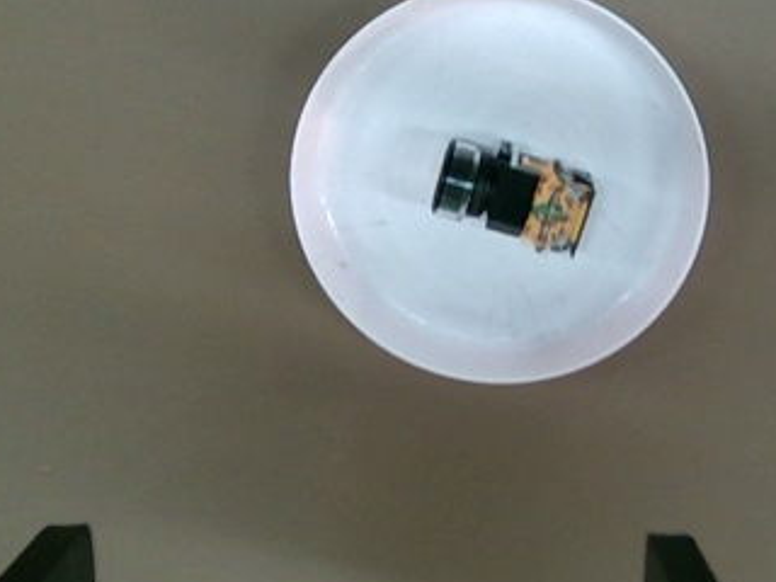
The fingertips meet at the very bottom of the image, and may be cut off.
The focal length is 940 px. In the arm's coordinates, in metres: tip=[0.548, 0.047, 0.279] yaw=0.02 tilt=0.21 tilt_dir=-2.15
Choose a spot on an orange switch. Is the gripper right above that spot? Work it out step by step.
Orange switch: pixel (512, 187)
Where the gripper would land: (476, 190)
Gap right in the picture ~ 0.016 m
Gap up in the picture ~ 0.002 m
Picture right, in the arm's axes = (cos(yaw), sin(yaw)) = (cos(0.02), sin(0.02)) = (1.000, 0.020)
Picture up, in the arm's axes = (-sin(yaw), cos(yaw)) = (-0.020, 1.000)
Move = gap right * picture right + gap up * picture up = 0.016 * (1.000, 0.020) + 0.002 * (-0.020, 1.000) = (0.016, 0.002) m
Goal = tip + move = (0.548, 0.047) + (0.016, 0.002) = (0.564, 0.049) m
Length of the move = sqrt(0.016**2 + 0.002**2) = 0.016 m
Lined up (within 0.02 m)? 0.016 < 0.02, so yes
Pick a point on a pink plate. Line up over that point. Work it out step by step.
Pink plate: pixel (384, 263)
Where the gripper would land: (476, 190)
Gap right in the picture ~ -0.046 m
Gap up in the picture ~ -0.044 m
Picture right, in the arm's axes = (cos(yaw), sin(yaw)) = (cos(0.02), sin(0.02)) = (1.000, 0.020)
Picture up, in the arm's axes = (-sin(yaw), cos(yaw)) = (-0.020, 1.000)
Move = gap right * picture right + gap up * picture up = -0.046 * (1.000, 0.020) + (-0.044) * (-0.020, 1.000) = (-0.045, -0.045) m
Goal = tip + move = (0.548, 0.047) + (-0.045, -0.045) = (0.503, 0.002) m
Length of the move = sqrt((-0.045)**2 + (-0.045)**2) = 0.064 m
Lined up already (within 0.02 m)? 0.064 >= 0.02, so no
